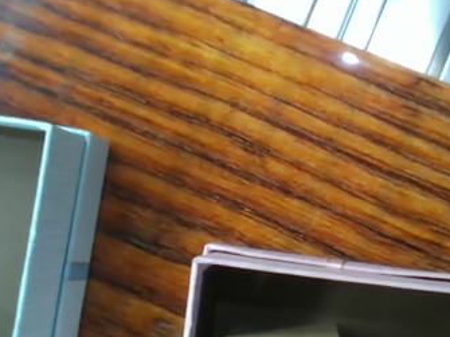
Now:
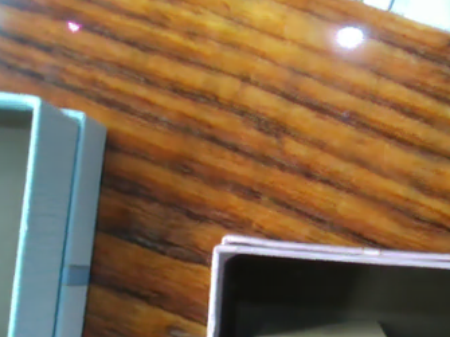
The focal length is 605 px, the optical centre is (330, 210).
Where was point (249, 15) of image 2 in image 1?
[240, 48]
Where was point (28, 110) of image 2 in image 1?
[41, 131]
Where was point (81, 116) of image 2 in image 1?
[87, 134]
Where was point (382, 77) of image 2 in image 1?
[355, 108]
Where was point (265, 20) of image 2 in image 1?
[254, 54]
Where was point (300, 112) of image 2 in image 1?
[281, 135]
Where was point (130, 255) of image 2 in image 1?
[126, 256]
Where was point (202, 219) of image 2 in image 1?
[190, 226]
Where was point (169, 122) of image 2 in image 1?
[166, 140]
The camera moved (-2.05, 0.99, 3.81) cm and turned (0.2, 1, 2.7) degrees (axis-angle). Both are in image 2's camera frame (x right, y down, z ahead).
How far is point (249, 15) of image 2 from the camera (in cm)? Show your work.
Match in image 1: (240, 48)
Lens distortion: small
With the camera's turn undone = (240, 48) rotated by (-0.2, -1, -2.7) degrees = (222, 54)
Parallax in y = 54 - 15 = 39 px
Pixels from centre = 54 - 210 = -156 px
Depth = (focal length × move down - pixels from centre × move ahead) / parallax = (605 × 0.99 - (-156) × 3.81) / 39 = (598.95 - (-594.36)) / 39 = 1193.31 / 39 = 30.6 cm
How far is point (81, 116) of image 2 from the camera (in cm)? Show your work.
Match in image 1: (87, 134)
Lens distortion: small
With the camera's turn undone = (87, 134) rotated by (-0.2, -1, -2.7) degrees = (71, 147)
Parallax in y = 147 - 116 = 31 px
Pixels from centre = 147 - 210 = -63 px
Depth = (focal length × move down - pixels from centre × move ahead) / parallax = (605 × 0.99 - (-63) × 3.81) / 31 = (598.95 - (-240.03)) / 31 = 838.98 / 31 = 27.1 cm
